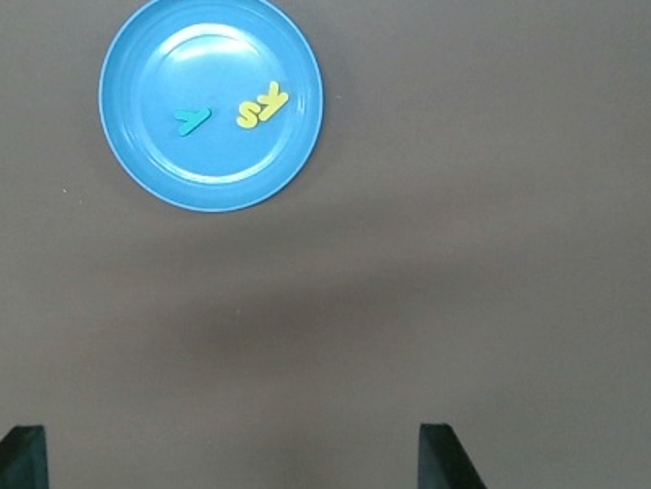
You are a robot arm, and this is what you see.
### depth check: the point at column 176, row 118 beyond the point at column 371, row 455?
no

### The point at column 448, row 377 and the point at column 565, row 10: which one is nearer to the camera?
point at column 565, row 10

### the point at column 578, row 209 further than 1200 mm from cam
no

### how about the point at column 157, row 333, is it farther than 400 mm from the camera
yes

### distance from camera to the point at column 436, row 414 in mm? Roughly is fine. Leave out the unit.
660

### how far apart the point at column 176, row 118 and the point at column 157, row 333
Report lengths in mm. Roughly is fine. Leave out the unit.
212

